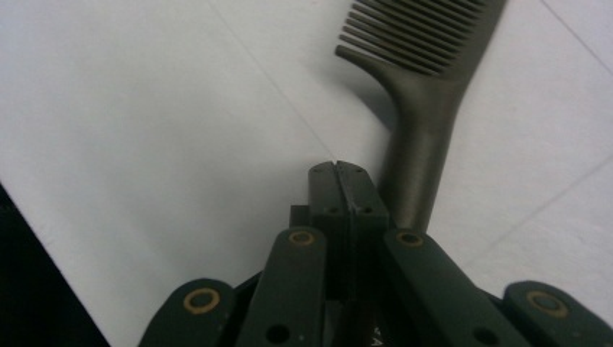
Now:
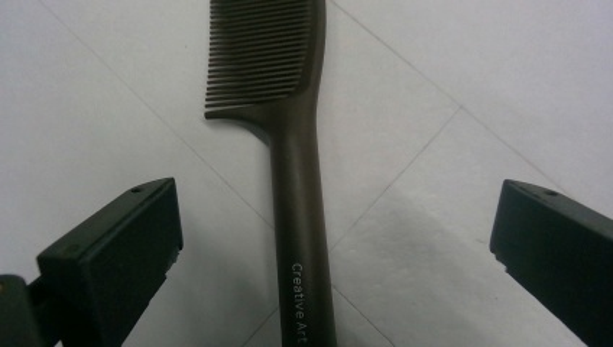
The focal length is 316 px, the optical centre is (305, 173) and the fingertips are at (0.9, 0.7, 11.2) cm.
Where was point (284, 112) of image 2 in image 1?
[426, 92]
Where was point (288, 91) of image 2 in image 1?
[439, 69]
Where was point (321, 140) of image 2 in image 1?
[454, 140]
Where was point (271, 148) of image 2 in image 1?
[393, 134]
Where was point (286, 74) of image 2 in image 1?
[445, 47]
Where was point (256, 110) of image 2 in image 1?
[396, 74]
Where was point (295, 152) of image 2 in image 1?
[423, 147]
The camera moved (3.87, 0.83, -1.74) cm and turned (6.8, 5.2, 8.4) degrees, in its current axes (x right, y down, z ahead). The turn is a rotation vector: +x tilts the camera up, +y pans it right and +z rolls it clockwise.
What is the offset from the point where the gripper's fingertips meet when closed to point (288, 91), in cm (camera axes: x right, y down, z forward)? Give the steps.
In image 1: (439, 69)
Lens distortion: small
With the camera's turn undone = (439, 69) rotated by (-6.8, -5.2, -8.4) degrees = (390, 97)
Shift in x = 390 - 288 = 102 px
Pixels from centre = 390 - 305 = 85 px
Depth = (focal length * move right - pixels from centre * move ahead) / shift = (316 * 3.87 - 85 * (-1.74)) / 102 = (1222.92 - (-147.9)) / 102 = 1370.82 / 102 = 13.4 cm
Right of the camera = (x - centre x) * depth / focal length = (288 - 305) * 13.4 / 316 = -0.7 cm
Down from the camera = (y - centre y) * depth / focal length = (91 - 173) * 13.4 / 316 = -3.5 cm
Offset = (right, down, depth) - fingertips = (-0.7, -3.5, 13.4) - (0.9, 0.7, 11.2) = (-1.6, -4.2, 2.2) cm
Is that point where the fingertips would close? no
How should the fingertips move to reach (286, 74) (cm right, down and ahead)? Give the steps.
In image 1: (445, 47)
Lens distortion: small
With the camera's turn undone = (445, 47) rotated by (-6.8, -5.2, -8.4) degrees = (392, 76)
Shift in x = 392 - 286 = 106 px
Pixels from centre = 392 - 305 = 87 px
Depth = (focal length * move right - pixels from centre * move ahead) / shift = (316 * 3.87 - 87 * (-1.74)) / 106 = (1222.92 - (-151.38)) / 106 = 1374.3 / 106 = 13.0 cm
Right of the camera = (x - centre x) * depth / focal length = (286 - 305) * 13.0 / 316 = -0.8 cm
Down from the camera = (y - centre y) * depth / focal length = (74 - 173) * 13.0 / 316 = -4.1 cm
Offset = (right, down, depth) - fingertips = (-0.8, -4.1, 13.0) - (0.9, 0.7, 11.2) = (-1.7, -4.8, 1.8) cm
Is that point where the fingertips would close? no
